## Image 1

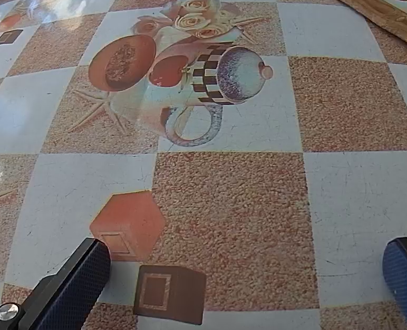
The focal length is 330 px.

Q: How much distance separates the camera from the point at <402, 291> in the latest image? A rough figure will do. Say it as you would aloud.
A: Nine centimetres.
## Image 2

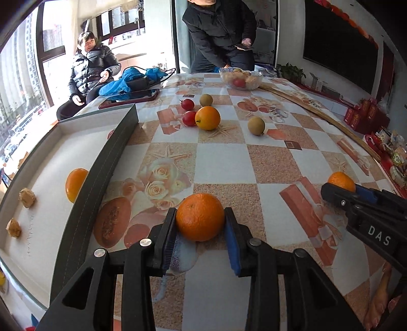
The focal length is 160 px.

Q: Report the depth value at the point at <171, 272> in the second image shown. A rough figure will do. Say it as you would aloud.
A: Ten centimetres.
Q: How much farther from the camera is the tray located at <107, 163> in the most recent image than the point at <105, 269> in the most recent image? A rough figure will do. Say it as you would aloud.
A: Ten centimetres.
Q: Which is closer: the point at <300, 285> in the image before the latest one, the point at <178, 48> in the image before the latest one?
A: The point at <300, 285> in the image before the latest one.
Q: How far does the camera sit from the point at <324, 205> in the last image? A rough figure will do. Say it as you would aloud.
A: Thirteen centimetres.
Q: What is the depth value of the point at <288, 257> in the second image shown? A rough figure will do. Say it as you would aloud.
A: Six centimetres.
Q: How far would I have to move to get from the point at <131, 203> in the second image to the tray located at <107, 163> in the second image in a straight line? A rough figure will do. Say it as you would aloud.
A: Six centimetres.
